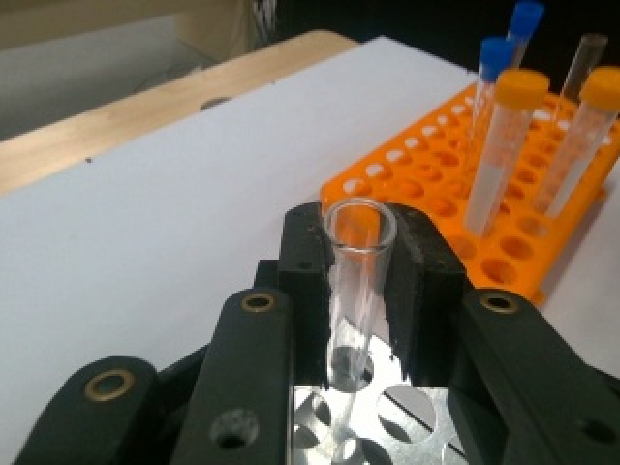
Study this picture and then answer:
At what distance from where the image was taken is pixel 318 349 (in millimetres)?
82

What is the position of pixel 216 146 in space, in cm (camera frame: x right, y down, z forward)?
(-7.8, -7.2, 35.0)

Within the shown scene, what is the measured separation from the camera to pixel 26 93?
64.33 inches

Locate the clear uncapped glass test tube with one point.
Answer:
[359,291]

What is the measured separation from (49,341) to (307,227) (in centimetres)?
19.1

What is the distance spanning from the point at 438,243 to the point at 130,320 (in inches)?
7.69

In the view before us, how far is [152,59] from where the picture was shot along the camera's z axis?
75.63 inches

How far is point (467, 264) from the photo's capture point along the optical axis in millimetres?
211

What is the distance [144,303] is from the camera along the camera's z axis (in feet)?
0.783

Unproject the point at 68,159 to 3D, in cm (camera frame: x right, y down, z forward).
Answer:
(-20.5, -6.2, 35.6)

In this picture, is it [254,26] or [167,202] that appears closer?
[167,202]

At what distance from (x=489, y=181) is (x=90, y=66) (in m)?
2.057

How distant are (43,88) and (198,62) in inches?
25.31

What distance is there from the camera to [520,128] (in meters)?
0.187

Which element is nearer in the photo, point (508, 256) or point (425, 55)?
point (508, 256)

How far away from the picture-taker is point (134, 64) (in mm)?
1870

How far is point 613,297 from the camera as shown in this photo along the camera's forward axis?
265mm

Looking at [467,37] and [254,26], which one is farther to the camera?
[254,26]
